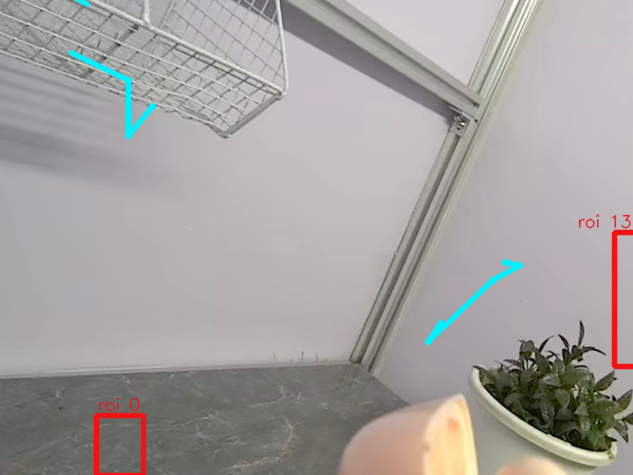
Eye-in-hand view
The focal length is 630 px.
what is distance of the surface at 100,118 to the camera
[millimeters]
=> About 621 millimeters
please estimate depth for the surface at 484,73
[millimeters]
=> About 874 millimeters
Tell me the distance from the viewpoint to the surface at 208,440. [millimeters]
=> About 624 millimeters
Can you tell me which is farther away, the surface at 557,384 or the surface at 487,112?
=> The surface at 487,112
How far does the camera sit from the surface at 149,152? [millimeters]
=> About 657 millimeters
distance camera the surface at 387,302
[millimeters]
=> About 948 millimeters
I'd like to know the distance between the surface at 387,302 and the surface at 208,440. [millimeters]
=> About 390 millimeters
